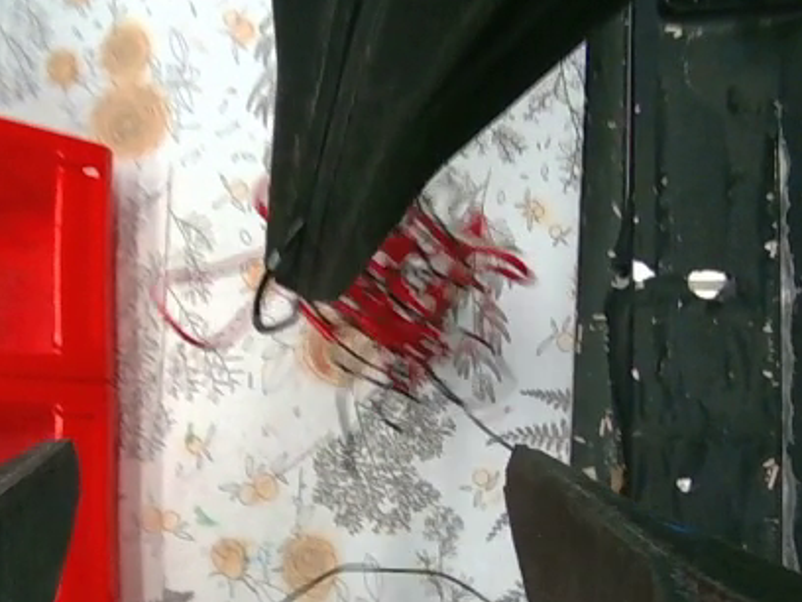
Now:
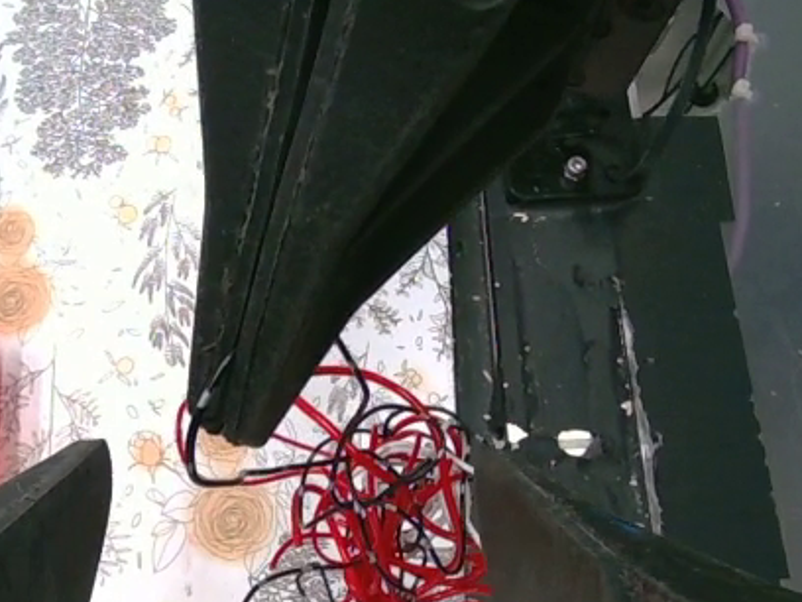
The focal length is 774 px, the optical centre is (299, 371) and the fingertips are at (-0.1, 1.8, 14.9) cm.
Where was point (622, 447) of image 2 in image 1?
[759, 291]
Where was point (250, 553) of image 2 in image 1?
[358, 380]
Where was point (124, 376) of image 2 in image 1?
[238, 201]
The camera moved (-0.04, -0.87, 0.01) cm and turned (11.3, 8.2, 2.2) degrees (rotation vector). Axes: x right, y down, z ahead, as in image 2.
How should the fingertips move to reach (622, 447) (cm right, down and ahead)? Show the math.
In image 1: (759, 291)
Lens distortion: small, but there's too little parallax to triangulate reliably
Estimated depth ≈ 36.6 cm
Right of the camera = (x − centre x) × depth ÷ focal length = (622 − 299) × 36.6 ÷ 774 = 15.3 cm
Down from the camera = (y − centre y) × depth ÷ focal length = (447 − 371) × 36.6 ÷ 774 = 3.6 cm
From the fingertips = (right, down, depth) − fingertips = (15.3, 3.6, 36.6) − (-0.1, 1.8, 14.9) = (15.4, 1.8, 21.7) cm
Between the fingers? no
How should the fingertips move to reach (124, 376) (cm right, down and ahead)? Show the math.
In image 1: (238, 201)
Lens distortion: small
Without the rotation = (238, 201) rotated by (-11.3, -8.2, -2.2) degrees = (123, 359)
Parallax in y = 359 − 376 = -17 px
Pixels from centre = 359 − 371 = -12 px
Depth = (focal length × move down − pixels from centre × move ahead) ÷ parallax = (774 × (-0.87) − (-12) × 0.01) ÷ (-17) = (-673.38 − (-0.12)) ÷ (-17) = -673.26 ÷ (-17) = 39.6 cm
Right of the camera = (x − centre x) × depth ÷ focal length = (124 − 299) × 39.6 ÷ 774 = -9.0 cm
Down from the camera = (y − centre y) × depth ÷ focal length = (376 − 371) × 39.6 ÷ 774 = 0.3 cm
From the fingertips = (right, down, depth) − fingertips = (-9.0, 0.3, 39.6) − (-0.1, 1.8, 14.9) = (-8.9, -1.5, 24.7) cm
Between the fingers? no
